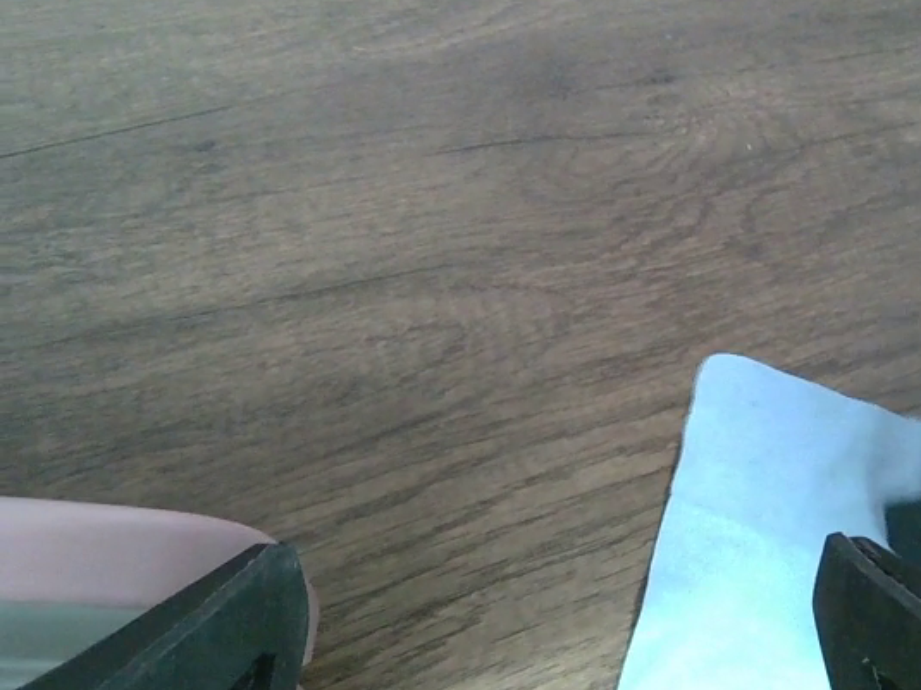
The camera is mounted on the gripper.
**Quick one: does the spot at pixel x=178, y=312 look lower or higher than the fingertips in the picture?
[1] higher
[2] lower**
1

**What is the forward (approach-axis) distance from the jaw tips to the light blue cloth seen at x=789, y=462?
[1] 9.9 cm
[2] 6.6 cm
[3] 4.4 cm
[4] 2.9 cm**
1

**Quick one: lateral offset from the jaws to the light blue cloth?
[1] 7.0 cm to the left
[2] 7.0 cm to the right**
2

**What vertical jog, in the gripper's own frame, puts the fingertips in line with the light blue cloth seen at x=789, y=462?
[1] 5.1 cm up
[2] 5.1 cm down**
2

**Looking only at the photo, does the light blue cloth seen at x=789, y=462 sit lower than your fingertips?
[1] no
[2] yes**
1

